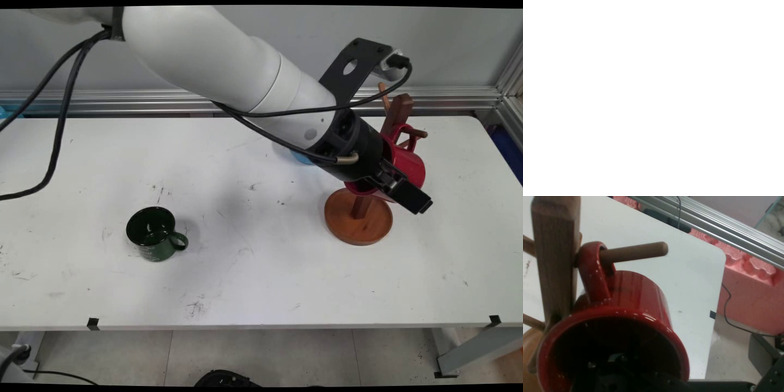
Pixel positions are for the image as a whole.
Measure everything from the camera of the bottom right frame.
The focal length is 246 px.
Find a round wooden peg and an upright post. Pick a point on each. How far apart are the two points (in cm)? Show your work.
Round wooden peg: at (633, 252), depth ~ 15.4 cm
Upright post: at (553, 257), depth ~ 15.1 cm
Offset in the image plane ~ 4.8 cm
Depth offset = 15.4 - 15.1 = 0.3 cm
Distance = sqrt(offset in the image plane**2 + depth offset**2) = sqrt(4.8**2 + 0.3**2) = 4.8 cm
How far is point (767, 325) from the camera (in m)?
1.17
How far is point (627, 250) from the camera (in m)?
0.15
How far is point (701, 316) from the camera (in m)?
0.51
